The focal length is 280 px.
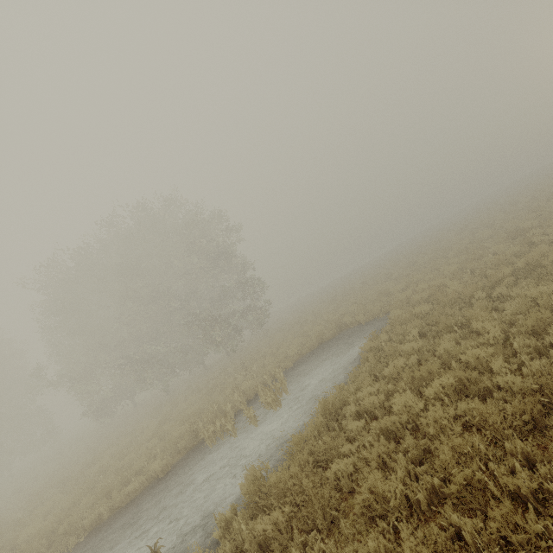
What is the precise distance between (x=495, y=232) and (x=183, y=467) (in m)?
20.5

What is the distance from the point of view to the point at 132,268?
78.7ft

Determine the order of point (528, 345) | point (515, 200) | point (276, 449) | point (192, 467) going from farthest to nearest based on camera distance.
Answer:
point (515, 200) > point (192, 467) > point (276, 449) > point (528, 345)

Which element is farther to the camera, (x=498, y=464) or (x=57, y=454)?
(x=57, y=454)

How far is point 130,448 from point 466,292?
17279mm

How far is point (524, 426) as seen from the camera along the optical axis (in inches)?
167

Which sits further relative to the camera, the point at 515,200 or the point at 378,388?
the point at 515,200

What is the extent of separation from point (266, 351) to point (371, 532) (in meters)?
16.4

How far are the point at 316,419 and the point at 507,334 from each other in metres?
5.13

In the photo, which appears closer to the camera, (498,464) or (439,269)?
(498,464)

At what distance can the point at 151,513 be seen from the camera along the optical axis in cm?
806

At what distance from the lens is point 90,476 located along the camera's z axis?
547 inches

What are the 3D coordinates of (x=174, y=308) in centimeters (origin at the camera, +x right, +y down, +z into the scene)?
(-894, 285, 2436)

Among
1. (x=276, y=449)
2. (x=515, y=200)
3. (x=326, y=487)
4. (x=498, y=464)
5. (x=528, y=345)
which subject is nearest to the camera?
(x=498, y=464)

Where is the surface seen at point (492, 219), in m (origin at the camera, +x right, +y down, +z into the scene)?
(17.99, -4.72, 23.08)

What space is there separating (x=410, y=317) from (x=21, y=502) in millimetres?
24084

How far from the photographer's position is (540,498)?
321 centimetres

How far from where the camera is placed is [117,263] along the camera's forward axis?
79.6 ft

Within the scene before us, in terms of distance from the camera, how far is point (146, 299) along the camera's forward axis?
78.5ft

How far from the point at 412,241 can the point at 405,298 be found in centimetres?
3442

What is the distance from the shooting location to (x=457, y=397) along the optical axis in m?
5.36

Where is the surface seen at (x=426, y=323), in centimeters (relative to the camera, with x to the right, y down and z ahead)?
(532, 167, 982)

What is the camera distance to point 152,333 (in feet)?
81.7
